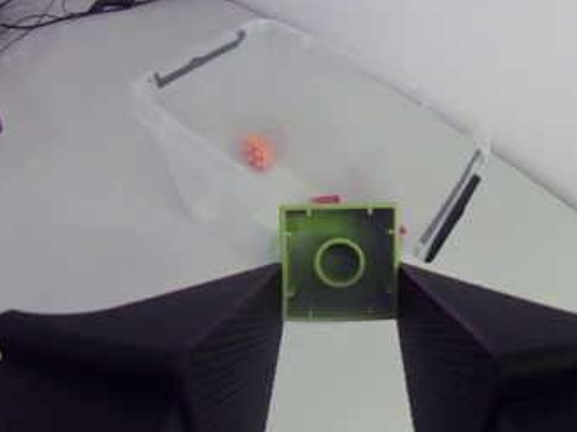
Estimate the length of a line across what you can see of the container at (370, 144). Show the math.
Actual size ≈ 22.2 cm
Opposite edges: (240, 248), (346, 54)
Apparent size = √((346 - 240)² + (248 - 54)²) = 221 px
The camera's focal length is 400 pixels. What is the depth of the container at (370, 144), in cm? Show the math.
Depth = focal length · actual size / apparent size = 400 · 22.2 / 221 = 40.2 cm
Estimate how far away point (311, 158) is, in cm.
48.0
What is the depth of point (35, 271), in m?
0.345
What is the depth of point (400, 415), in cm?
32.1
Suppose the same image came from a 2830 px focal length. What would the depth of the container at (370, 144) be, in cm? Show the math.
Depth = focal length · actual size / apparent size = 2830 · 22.2 / 221 = 284.3 cm
